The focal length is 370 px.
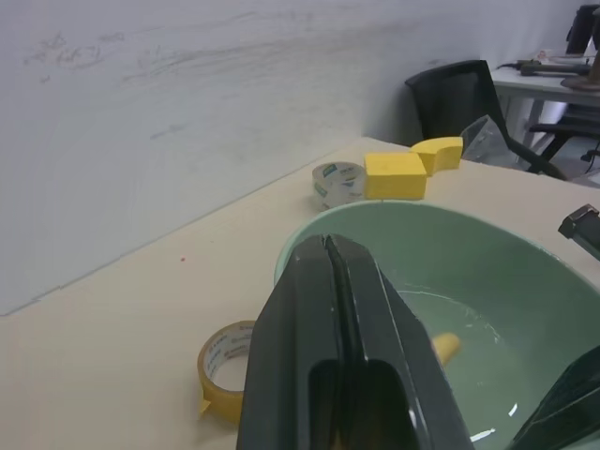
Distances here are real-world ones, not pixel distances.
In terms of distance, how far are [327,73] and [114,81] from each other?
45.7 centimetres

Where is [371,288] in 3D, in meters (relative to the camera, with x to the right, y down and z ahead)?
(0.014, 0.012, 0.068)

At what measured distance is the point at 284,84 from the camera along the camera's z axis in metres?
0.736

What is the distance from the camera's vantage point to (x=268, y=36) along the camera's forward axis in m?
0.671

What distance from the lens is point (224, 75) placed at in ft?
2.085

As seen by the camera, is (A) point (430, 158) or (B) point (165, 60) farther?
(A) point (430, 158)

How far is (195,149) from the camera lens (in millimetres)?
641

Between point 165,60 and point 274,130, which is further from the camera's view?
point 274,130

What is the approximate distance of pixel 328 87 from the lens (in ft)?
2.725

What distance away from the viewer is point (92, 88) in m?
0.502

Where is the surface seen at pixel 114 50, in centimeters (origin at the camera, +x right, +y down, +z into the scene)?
(-25.1, -24.1, 50.6)

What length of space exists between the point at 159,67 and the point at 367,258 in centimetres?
58.4

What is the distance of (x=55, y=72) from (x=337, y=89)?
57.0 centimetres

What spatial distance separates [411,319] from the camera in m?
0.065

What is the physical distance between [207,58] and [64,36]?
0.208 meters

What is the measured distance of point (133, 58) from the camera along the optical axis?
0.527 meters

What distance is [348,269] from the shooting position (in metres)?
0.071

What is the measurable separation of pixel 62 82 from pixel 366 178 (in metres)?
0.485

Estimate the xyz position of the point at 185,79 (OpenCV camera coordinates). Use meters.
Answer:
(-0.179, -0.233, 0.590)
